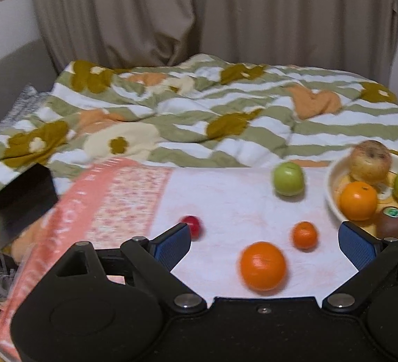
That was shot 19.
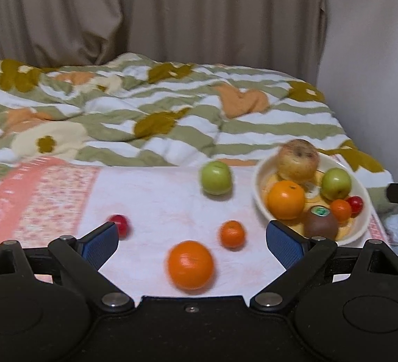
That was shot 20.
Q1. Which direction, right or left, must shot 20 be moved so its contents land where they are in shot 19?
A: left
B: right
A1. B: right

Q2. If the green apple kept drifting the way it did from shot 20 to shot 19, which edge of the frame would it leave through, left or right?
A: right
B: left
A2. A: right

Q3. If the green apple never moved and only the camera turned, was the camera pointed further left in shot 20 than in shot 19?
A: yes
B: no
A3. B: no

